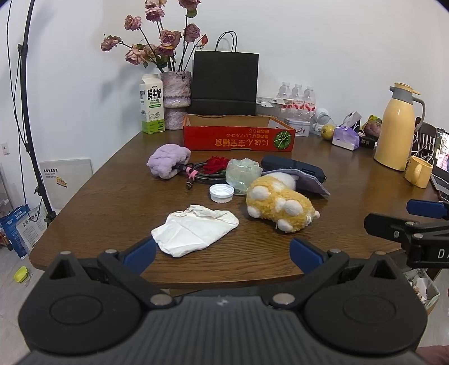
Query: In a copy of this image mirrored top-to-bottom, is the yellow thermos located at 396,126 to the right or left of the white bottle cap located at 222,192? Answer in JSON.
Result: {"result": "right"}
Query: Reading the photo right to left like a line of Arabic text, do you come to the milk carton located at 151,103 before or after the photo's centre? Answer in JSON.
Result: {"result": "after"}
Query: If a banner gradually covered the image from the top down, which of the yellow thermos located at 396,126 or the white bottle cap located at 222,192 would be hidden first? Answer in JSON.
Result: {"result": "the yellow thermos"}
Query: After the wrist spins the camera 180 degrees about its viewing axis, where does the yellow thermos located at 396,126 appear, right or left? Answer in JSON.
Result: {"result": "left"}
